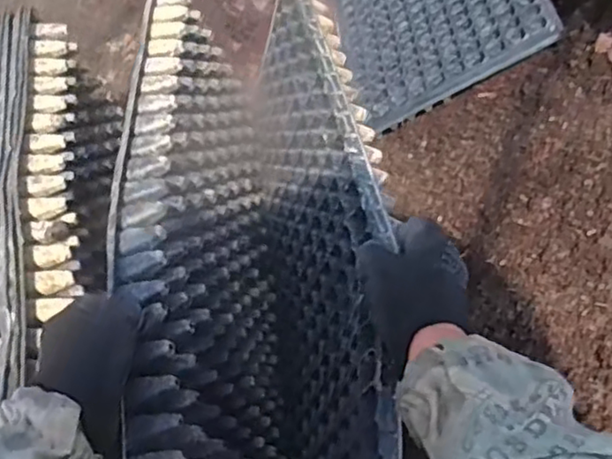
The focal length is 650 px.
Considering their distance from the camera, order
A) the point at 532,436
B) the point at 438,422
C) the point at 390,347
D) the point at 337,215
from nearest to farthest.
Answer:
the point at 532,436
the point at 438,422
the point at 390,347
the point at 337,215

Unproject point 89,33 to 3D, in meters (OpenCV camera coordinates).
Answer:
(-0.374, -0.339, 1.128)

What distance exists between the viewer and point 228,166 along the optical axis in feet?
2.23

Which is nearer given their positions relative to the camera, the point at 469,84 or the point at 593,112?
the point at 593,112

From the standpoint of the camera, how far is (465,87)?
0.83 m

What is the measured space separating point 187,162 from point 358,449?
0.30 meters

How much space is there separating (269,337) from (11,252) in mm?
276

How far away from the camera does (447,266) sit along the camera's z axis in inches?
16.60

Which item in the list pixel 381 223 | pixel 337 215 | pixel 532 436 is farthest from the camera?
pixel 337 215

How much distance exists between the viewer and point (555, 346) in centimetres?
65.2

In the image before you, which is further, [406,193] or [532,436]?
[406,193]

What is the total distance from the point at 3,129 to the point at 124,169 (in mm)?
136

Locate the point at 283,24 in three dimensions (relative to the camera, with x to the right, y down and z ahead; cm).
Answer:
(-2.4, -21.5, 69.7)

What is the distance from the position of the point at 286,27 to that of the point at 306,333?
31.7 cm

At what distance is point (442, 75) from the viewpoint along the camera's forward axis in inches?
33.53

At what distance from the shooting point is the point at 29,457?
0.982 ft

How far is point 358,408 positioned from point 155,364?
0.14 meters

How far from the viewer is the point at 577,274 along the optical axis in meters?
0.66

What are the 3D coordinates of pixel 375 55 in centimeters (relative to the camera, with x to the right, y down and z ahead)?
(9.9, -24.8, 95.1)

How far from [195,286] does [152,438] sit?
143 millimetres

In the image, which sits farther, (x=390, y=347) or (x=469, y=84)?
(x=469, y=84)

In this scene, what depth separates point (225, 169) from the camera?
66.9cm

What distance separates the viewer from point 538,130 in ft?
2.49
